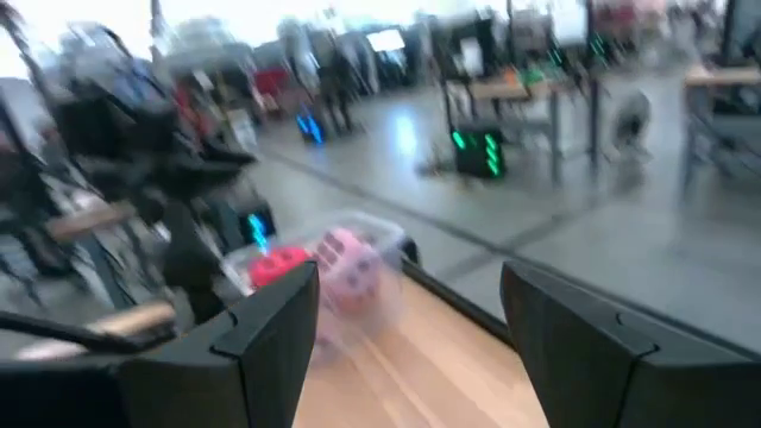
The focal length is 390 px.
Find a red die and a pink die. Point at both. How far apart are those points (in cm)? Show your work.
Red die: pixel (270, 266), depth ~ 53.8 cm
Pink die: pixel (347, 256), depth ~ 56.3 cm
Offset in the image plane ~ 10.7 cm
Depth offset = 56.3 - 53.8 = 2.5 cm
Straight-line distance = sqrt(offset in the image plane**2 + depth offset**2) = sqrt(10.7**2 + 2.5**2) = 11.0 cm
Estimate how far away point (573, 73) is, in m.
3.28
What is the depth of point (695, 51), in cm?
435.3
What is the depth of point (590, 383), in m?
0.07
